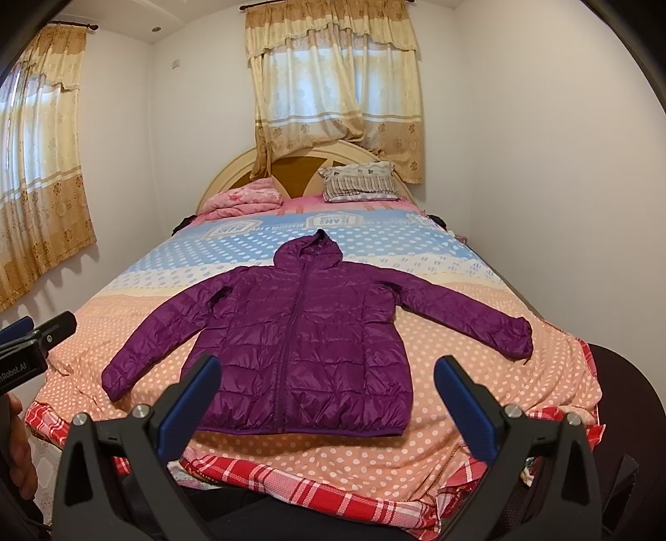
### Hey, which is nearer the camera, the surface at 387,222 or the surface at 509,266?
surface at 387,222

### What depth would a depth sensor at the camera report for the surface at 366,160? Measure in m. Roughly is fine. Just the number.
1.8

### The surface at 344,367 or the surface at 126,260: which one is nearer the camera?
surface at 344,367

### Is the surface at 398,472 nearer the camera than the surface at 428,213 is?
yep

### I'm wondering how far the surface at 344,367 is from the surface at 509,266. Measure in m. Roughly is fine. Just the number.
1.7

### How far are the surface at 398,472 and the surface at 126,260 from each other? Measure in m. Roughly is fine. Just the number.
2.3

